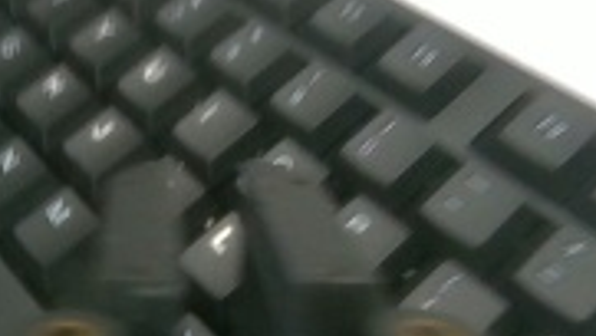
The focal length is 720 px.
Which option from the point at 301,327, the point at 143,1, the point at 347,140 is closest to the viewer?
the point at 301,327

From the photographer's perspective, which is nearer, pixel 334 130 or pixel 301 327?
pixel 301 327

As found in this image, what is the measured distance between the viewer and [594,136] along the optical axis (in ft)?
0.472

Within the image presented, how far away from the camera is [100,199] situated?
0.451ft

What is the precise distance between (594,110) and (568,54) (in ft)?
0.140

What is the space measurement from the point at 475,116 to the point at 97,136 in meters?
0.076

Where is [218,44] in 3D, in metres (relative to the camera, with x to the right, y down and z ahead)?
(-0.018, -0.028, 0.162)

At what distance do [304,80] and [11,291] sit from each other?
0.073 metres

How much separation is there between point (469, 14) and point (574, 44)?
2.5 cm

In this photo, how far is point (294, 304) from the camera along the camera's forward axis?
7.4 cm

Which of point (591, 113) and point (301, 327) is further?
point (591, 113)

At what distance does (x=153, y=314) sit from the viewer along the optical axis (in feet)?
0.232

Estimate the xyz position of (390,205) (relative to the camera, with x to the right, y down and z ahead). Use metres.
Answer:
(0.016, 0.007, 0.138)

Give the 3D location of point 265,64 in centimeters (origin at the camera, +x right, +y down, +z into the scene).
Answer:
(-0.8, -2.2, 15.5)

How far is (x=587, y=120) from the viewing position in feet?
0.480

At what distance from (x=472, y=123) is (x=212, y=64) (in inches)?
2.13

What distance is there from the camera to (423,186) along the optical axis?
0.458 feet

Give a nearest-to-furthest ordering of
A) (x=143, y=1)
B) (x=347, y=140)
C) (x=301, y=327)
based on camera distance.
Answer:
(x=301, y=327), (x=347, y=140), (x=143, y=1)

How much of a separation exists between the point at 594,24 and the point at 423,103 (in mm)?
66

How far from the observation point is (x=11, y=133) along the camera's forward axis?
0.490 feet

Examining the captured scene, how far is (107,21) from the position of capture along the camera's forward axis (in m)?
0.163

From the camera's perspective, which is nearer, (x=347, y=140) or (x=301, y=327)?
(x=301, y=327)

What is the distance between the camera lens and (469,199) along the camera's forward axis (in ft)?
0.446
